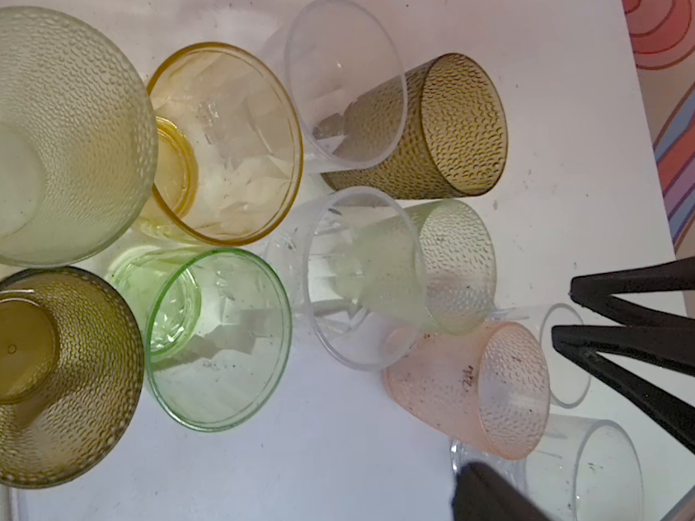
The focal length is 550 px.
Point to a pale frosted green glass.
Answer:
[28, 134]

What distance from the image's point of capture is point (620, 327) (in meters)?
0.305

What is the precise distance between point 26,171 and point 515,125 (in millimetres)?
440

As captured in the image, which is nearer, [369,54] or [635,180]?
[369,54]

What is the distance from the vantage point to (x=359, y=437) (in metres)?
0.402

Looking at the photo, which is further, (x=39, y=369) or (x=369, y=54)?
(x=369, y=54)

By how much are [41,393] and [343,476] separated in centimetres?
21.0

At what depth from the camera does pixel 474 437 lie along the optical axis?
370 millimetres

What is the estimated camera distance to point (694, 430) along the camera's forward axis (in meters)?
0.298

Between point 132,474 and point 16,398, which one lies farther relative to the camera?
point 132,474

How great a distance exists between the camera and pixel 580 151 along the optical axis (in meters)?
0.634

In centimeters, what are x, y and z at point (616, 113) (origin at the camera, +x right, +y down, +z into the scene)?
(28.1, -15.7, 69.5)

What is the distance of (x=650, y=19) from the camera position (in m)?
0.778

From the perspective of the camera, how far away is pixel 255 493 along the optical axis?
34.1cm

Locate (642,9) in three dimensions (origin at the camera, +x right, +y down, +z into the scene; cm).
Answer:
(35.2, -29.9, 78.1)

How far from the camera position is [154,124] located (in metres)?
0.182

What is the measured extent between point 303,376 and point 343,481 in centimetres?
7.1

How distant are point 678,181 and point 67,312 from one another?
0.790 meters
